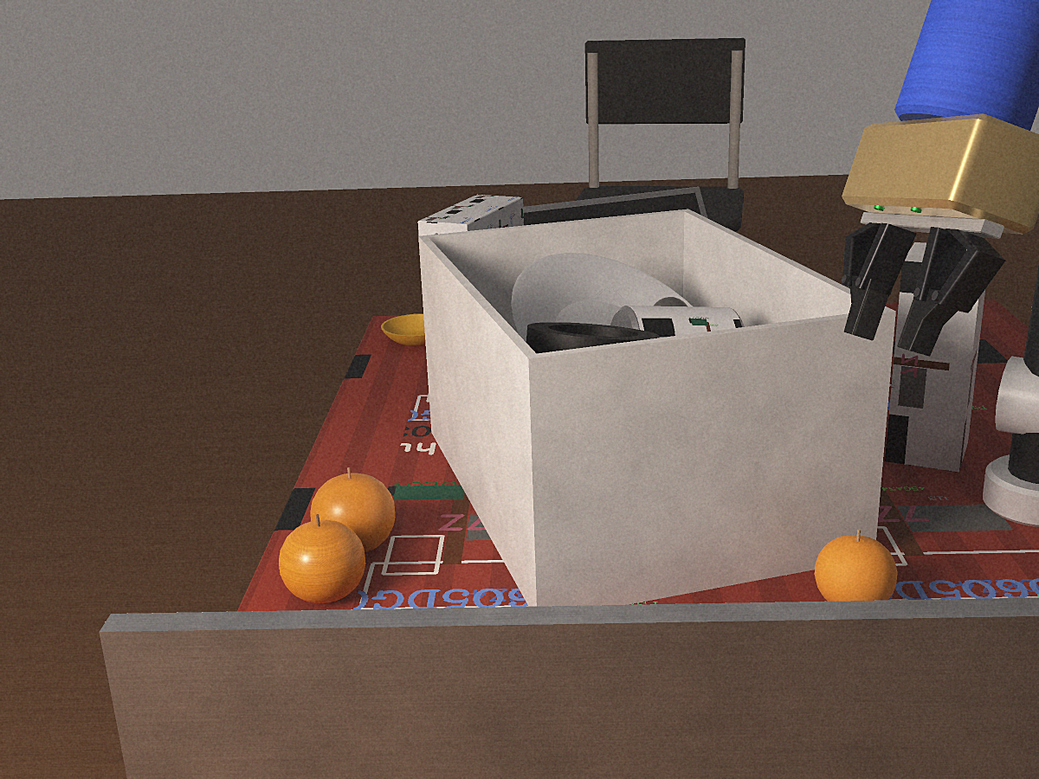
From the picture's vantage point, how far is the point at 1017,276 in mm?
3907

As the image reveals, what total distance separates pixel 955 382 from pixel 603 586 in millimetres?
428

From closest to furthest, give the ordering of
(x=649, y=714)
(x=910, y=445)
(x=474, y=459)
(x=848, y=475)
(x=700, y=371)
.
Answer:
(x=649, y=714), (x=700, y=371), (x=848, y=475), (x=474, y=459), (x=910, y=445)

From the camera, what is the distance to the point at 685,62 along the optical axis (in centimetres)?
308.4

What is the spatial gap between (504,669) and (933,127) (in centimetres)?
38.7

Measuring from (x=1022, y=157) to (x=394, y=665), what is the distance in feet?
1.443

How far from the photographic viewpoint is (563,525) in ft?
2.946

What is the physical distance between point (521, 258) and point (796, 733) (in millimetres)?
648

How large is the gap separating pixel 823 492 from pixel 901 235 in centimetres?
42.2

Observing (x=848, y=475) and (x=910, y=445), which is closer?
(x=848, y=475)

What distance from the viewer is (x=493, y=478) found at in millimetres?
1005

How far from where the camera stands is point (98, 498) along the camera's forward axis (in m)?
2.560

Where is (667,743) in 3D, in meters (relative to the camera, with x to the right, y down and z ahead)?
(0.090, 0.217, 0.716)

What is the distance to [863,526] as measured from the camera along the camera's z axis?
3.215 ft

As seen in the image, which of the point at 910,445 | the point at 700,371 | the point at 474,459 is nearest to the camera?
the point at 700,371

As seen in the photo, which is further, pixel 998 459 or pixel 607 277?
pixel 607 277

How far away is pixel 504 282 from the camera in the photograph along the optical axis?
1236 mm

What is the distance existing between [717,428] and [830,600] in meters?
0.160

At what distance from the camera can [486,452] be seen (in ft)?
3.353

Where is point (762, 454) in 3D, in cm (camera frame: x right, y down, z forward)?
(19.2, 5.2, 92.7)

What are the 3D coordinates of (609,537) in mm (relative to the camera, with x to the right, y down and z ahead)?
(70, 115, 913)

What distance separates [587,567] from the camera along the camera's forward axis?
36.10 inches

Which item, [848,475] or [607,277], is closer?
[848,475]
